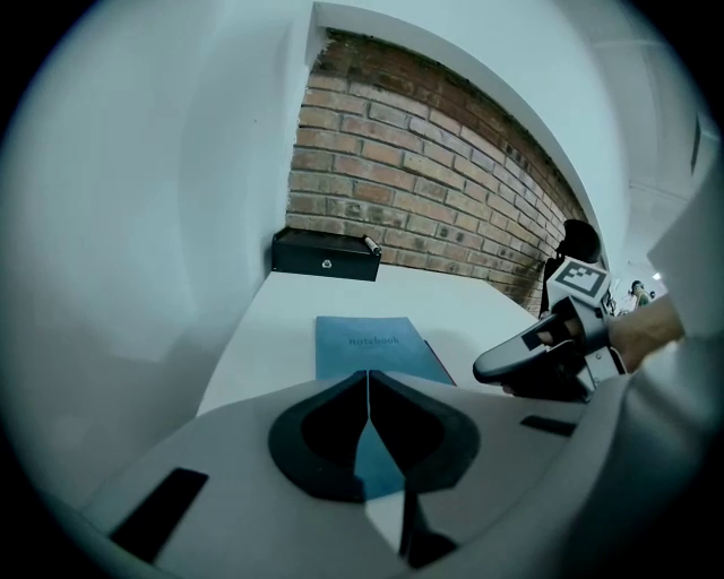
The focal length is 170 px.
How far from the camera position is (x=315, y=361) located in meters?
0.182

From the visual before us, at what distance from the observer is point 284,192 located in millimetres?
390

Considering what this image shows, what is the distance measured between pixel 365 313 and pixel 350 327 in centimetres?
5.9

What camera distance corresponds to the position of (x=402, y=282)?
45.1 centimetres

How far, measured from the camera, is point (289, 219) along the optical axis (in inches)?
17.07

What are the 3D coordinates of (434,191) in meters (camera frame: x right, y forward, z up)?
(0.222, 0.475, 0.302)

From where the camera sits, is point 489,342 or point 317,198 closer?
point 489,342

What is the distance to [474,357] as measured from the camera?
233 mm

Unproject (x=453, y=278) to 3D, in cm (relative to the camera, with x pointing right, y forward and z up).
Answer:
(32.4, 58.4, 3.2)

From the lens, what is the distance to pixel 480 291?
0.534 meters

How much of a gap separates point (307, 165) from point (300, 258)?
0.258 m

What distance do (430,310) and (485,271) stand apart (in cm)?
53.4

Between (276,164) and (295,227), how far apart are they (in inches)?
6.93

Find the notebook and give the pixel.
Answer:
(368,346)

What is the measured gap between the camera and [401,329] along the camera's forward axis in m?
0.252

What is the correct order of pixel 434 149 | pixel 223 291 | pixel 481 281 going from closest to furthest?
pixel 223 291
pixel 434 149
pixel 481 281

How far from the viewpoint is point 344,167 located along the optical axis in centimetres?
40.1
